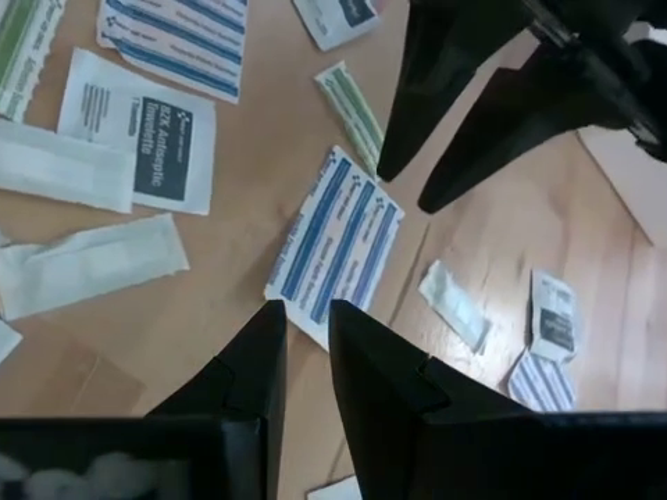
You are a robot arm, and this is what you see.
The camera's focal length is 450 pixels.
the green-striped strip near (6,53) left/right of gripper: left
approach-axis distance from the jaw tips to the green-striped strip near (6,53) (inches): 2.4
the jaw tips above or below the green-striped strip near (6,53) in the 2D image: below
